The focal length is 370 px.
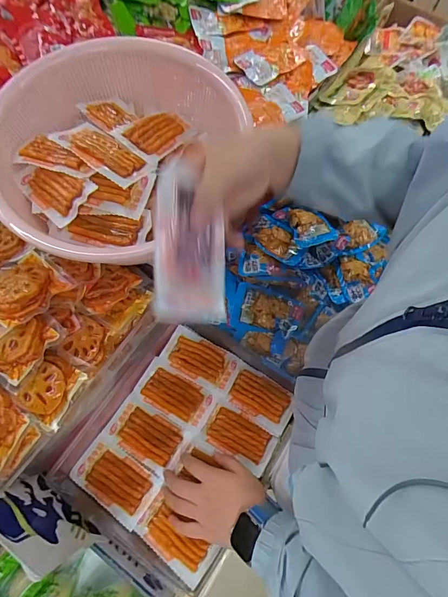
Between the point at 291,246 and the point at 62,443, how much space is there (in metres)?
0.441

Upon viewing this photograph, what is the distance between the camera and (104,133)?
490 millimetres

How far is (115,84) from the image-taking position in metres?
0.524

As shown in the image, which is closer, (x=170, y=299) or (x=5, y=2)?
(x=170, y=299)

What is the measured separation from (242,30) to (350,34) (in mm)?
188

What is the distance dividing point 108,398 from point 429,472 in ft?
1.540

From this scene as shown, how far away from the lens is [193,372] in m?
0.570

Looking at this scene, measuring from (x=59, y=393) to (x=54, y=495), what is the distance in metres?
0.169

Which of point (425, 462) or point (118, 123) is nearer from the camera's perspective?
point (425, 462)

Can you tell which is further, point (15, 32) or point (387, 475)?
point (15, 32)

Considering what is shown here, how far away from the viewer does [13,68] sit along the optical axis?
0.530 m

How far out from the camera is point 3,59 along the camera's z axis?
52.8cm

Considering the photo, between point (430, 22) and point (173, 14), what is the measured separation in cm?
61.3

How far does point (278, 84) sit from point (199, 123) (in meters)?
0.159

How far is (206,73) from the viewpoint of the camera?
0.482 metres

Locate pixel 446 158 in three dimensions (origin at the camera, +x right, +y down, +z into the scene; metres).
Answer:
(0.185, -0.117, 0.309)

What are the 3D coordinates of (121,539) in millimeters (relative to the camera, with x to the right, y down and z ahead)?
(-135, 318, 489)

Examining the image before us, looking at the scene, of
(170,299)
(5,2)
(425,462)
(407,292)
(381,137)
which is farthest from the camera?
(5,2)

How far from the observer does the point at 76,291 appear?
0.465 meters

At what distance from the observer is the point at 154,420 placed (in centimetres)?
55.5

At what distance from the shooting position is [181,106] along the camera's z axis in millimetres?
536

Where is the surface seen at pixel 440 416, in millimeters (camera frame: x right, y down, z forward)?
(108, 59, 185)

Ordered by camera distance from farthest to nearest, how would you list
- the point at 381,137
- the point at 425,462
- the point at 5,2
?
1. the point at 5,2
2. the point at 381,137
3. the point at 425,462
